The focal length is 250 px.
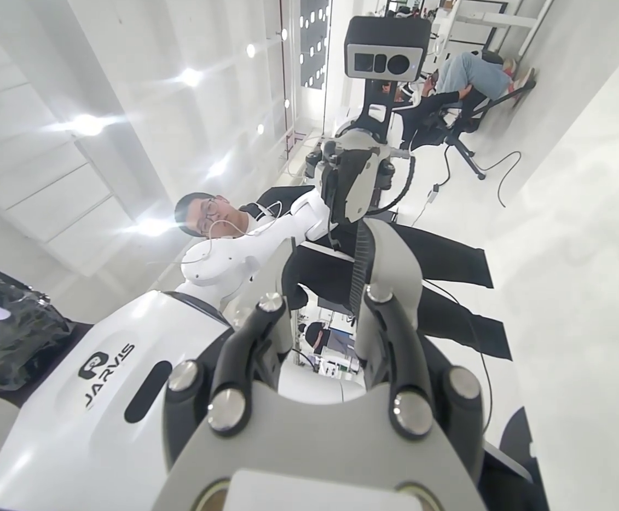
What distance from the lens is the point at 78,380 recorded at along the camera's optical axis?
32.5 centimetres

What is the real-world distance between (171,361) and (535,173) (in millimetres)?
642

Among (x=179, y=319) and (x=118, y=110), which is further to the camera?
(x=118, y=110)

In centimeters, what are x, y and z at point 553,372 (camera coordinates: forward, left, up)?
(28.7, -29.2, -13.8)

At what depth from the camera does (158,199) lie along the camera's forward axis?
4.109 m

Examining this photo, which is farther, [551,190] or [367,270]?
[551,190]

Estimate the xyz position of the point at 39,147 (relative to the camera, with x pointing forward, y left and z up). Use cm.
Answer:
(283.6, 302.7, 123.1)

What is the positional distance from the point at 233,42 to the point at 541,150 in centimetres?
499.3

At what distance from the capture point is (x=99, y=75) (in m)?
2.971

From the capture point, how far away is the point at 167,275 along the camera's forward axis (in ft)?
15.344

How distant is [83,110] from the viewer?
3.001 m

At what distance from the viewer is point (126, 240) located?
3.930 m

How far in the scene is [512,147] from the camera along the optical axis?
1.636m

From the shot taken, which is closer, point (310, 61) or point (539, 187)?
point (539, 187)

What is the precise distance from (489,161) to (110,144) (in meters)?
4.456

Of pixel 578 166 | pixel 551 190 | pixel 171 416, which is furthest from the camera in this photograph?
pixel 551 190

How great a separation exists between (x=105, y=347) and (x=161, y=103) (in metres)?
4.416

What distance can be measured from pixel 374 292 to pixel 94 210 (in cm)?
453.6

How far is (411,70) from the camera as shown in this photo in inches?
7.53

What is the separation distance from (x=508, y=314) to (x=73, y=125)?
4408 mm

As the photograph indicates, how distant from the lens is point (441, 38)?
1854 mm

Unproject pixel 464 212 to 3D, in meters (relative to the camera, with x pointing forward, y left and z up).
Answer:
(2.165, -1.456, 0.404)

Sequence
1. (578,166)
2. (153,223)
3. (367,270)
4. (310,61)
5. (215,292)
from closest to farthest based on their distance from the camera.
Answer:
(367,270) < (578,166) < (215,292) < (153,223) < (310,61)
